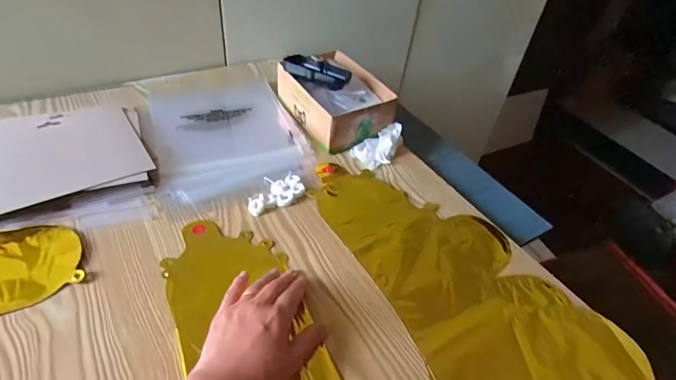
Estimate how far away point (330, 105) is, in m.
0.63
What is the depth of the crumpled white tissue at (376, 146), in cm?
63.0
